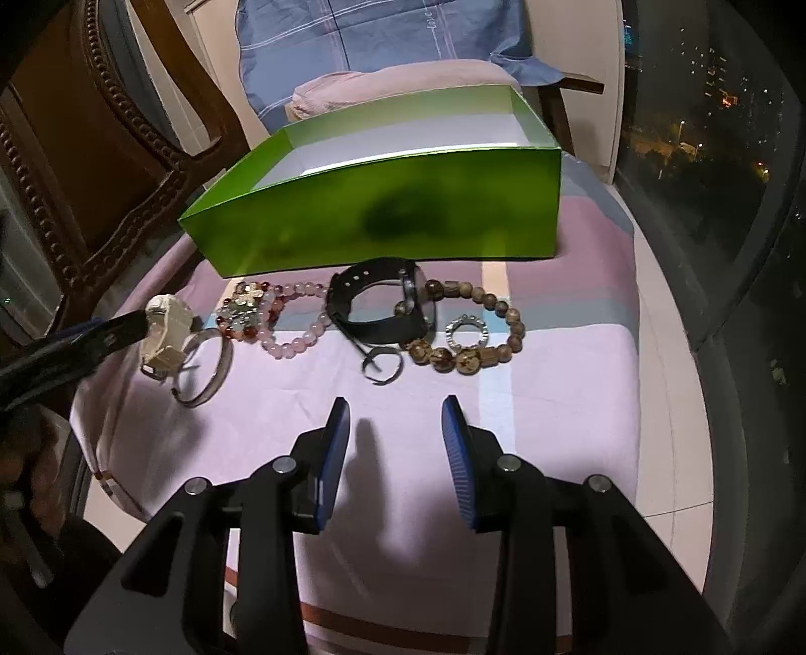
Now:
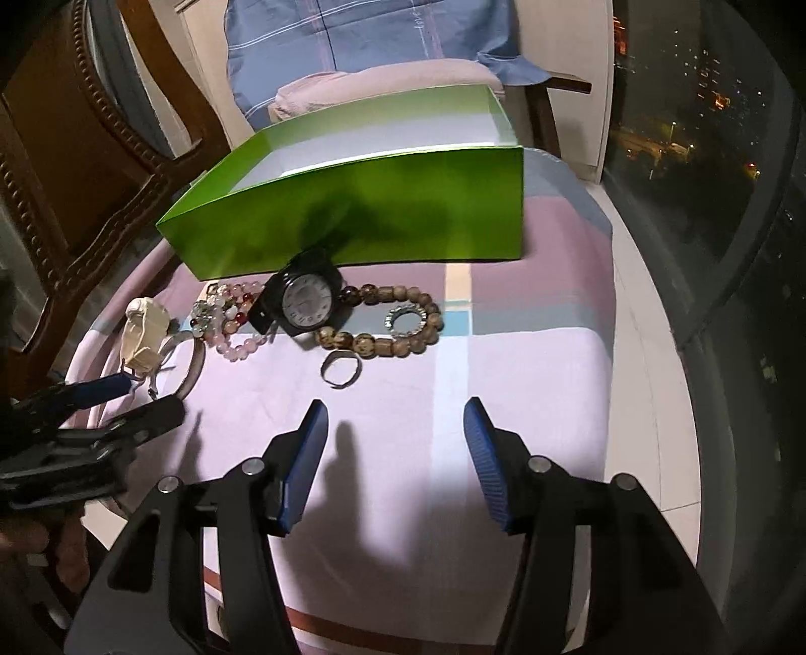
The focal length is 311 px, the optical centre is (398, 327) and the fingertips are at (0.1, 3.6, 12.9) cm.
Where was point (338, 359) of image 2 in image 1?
[379, 355]
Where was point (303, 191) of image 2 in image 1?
[330, 188]
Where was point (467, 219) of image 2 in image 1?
[499, 218]
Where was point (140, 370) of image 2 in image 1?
[162, 368]
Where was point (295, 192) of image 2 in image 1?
[321, 189]
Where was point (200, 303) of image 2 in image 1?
[227, 300]
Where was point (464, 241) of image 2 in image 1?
[496, 239]
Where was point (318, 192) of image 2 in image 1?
[345, 190]
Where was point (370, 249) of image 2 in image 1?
[401, 246]
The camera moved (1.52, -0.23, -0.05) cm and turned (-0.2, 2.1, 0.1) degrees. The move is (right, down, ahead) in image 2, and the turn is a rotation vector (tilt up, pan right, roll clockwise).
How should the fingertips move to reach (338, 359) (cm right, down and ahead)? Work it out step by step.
Same point in image 1: (379, 355)
Lens distortion: small
Corrected for the turn = (379, 355) rotated by (0.2, -2.1, -0.1) degrees = (368, 354)
Disparity in x = 368 - 338 = 30 px
Pixels from centre = 368 - 398 = -30 px
Depth = (focal length · move right - pixels from centre · move ahead) / disparity = (311 · 1.52 - (-30) · (-0.05)) / 30 = (472.72 - 1.5) / 30 = 471.22 / 30 = 15.7 cm
Right of the camera = (x - centre x) · depth / focal length = (338 - 398) · 15.7 / 311 = -3.0 cm
Down from the camera = (y - centre y) · depth / focal length = (359 - 327) · 15.7 / 311 = 1.6 cm
Offset = (right, down, depth) - fingertips = (-3.0, 1.6, 15.7) - (0.1, 3.6, 12.9) = (-3.1, -2.0, 2.8) cm
Between the fingers? no
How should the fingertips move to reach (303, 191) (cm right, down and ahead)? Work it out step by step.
Same point in image 1: (330, 188)
Lens distortion: too large to triangulate
Depth ≈ 15.8 cm
Right of the camera ≈ -5.4 cm
Down from the camera ≈ -7.7 cm
Offset = (right, down, depth) - fingertips = (-5.4, -7.7, 15.8) - (0.1, 3.6, 12.9) = (-5.5, -11.3, 2.9) cm
Between the fingers? no
